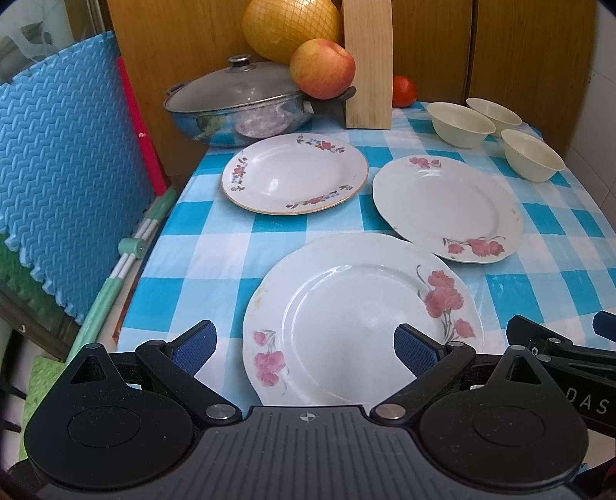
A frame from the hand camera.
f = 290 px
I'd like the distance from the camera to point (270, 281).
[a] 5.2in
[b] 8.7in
b
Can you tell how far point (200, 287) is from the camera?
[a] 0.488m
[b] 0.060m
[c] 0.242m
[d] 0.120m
c
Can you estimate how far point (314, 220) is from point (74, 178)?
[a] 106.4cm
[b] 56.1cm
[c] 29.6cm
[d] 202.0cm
b
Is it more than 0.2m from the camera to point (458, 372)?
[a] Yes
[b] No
b
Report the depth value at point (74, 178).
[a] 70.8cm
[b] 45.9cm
b
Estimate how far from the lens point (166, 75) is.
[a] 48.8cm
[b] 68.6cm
a
